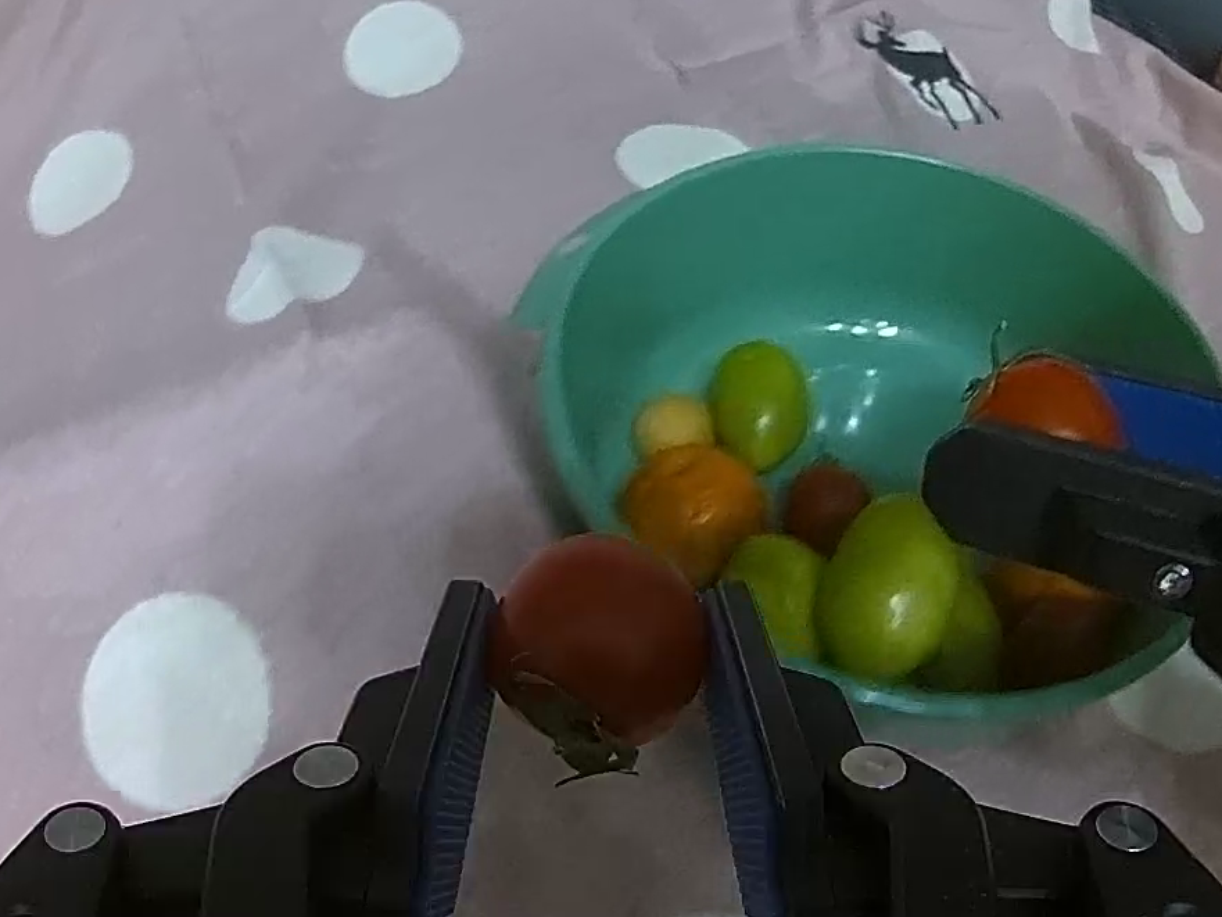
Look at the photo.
(1) Sliding the green bowl at pixel (889, 267) straight sideways out of the frame, which way is the longer trip, left or right?
Solution: left
(2) First claim: the dark red tomato at pixel (597, 648) is not nearer the camera than the green oval fruit at pixel (759, 391). Second claim: the green oval fruit at pixel (759, 391) is not nearer the camera than the dark red tomato at pixel (597, 648). Which is mistaken, the first claim or the second claim?
Solution: the first claim
(3) Scanning the photo bottom row first and moving up, which gets encountered earlier, the dark red tomato at pixel (597, 648) or the green oval fruit at pixel (759, 391)?
Solution: the dark red tomato
(4) With fake shallow focus locked on the nearest part of the scene, which of the dark red tomato at pixel (597, 648) or the green oval fruit at pixel (759, 391) would look crisper?
Solution: the dark red tomato
